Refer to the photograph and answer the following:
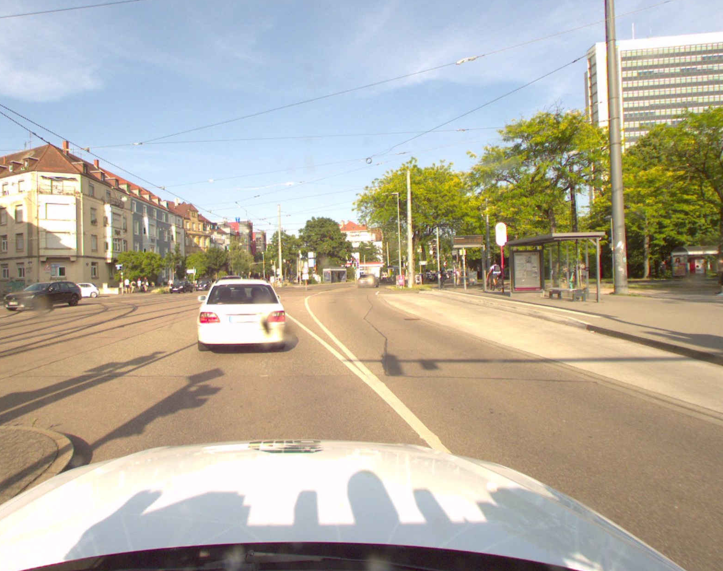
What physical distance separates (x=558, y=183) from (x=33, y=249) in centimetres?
5085

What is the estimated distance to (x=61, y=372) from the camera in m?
6.54

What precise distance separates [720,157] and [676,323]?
982 inches

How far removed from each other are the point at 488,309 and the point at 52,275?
5735cm

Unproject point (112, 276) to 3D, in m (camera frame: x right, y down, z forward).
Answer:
(-33.92, -1.10, 55.61)

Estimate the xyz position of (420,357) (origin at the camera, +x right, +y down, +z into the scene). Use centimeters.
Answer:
(100, 129, 862)

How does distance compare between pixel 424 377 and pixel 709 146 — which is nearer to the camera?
pixel 424 377

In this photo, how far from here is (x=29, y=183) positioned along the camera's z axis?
44549 millimetres

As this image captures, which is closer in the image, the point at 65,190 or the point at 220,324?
the point at 220,324

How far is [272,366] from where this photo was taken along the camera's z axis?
7.63 meters

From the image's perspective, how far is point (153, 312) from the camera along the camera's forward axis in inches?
723

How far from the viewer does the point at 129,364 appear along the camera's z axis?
7186 millimetres

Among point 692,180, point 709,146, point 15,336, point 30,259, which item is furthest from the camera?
point 30,259

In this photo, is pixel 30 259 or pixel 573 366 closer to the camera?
pixel 573 366

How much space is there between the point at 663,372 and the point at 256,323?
6120mm

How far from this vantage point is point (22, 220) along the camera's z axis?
4464cm

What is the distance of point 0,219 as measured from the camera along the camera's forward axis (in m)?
46.2

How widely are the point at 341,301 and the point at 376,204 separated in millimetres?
25068

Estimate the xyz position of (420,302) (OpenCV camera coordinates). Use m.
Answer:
(2.64, 0.79, 22.67)

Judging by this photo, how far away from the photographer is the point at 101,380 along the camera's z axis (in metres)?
6.11

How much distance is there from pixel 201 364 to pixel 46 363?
115 inches

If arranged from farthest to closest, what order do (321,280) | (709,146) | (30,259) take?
(321,280) > (30,259) > (709,146)

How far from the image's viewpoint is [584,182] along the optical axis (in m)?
27.0
